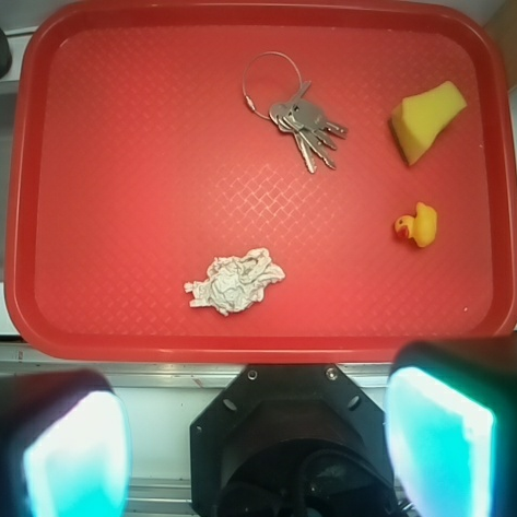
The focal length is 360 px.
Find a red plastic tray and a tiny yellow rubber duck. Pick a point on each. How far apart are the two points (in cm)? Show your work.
Red plastic tray: pixel (37, 164), depth ~ 29.0 cm
Tiny yellow rubber duck: pixel (418, 225), depth ~ 27.1 cm
Offset across the image ~ 30.9 cm
Depth offset = 29.0 - 27.1 = 1.9 cm
Distance = sqrt(offset across the image**2 + depth offset**2) = sqrt(30.9**2 + 1.9**2) = 31.0 cm
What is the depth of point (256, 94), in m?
0.30
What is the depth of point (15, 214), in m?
0.28
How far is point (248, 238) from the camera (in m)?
0.29
